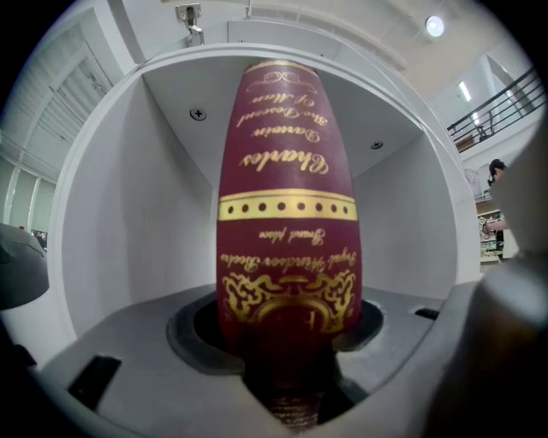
Input: Does the book seen at x=287, y=215 lie farther from the camera than point x=370, y=248?
Output: no
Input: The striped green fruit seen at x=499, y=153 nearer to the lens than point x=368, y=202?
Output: I don't see a striped green fruit.
